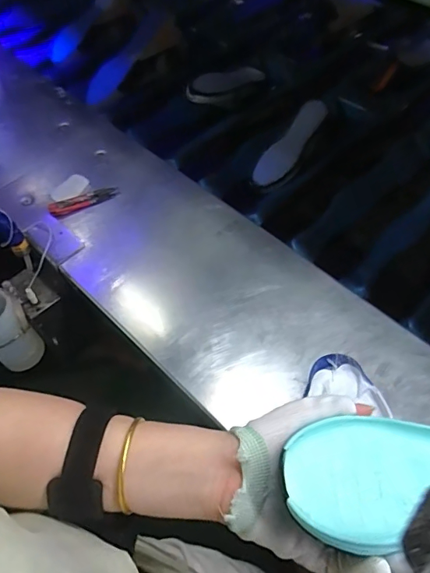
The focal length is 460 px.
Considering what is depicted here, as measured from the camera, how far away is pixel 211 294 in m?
0.580

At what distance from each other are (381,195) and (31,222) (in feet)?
1.777

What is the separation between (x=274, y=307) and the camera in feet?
1.840

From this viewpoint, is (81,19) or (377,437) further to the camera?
(81,19)

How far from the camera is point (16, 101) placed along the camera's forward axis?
2.734 ft

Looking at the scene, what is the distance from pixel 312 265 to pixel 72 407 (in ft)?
1.212

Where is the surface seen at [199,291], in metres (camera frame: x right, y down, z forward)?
(-0.021, 0.007, 0.586)

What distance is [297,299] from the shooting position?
22.26 inches

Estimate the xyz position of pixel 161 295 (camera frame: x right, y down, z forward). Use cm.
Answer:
(-6.9, 1.2, 58.6)

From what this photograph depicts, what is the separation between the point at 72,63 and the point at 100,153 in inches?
14.32

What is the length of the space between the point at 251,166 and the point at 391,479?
568mm

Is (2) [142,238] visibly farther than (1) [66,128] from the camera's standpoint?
No

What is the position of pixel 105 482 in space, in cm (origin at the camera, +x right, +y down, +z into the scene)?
(-7.1, 12.7, 29.6)

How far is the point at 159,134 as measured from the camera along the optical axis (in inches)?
32.53

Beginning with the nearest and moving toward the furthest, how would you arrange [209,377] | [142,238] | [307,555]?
[307,555], [209,377], [142,238]

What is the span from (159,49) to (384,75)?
1.423 feet

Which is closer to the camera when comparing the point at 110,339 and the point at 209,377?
the point at 209,377

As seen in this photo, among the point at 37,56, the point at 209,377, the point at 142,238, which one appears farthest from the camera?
the point at 37,56

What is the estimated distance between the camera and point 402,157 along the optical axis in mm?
770

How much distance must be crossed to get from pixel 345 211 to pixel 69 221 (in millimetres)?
419

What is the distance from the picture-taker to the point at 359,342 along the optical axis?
1.729 ft

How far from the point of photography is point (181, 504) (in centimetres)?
29.5

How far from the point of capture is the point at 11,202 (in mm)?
699
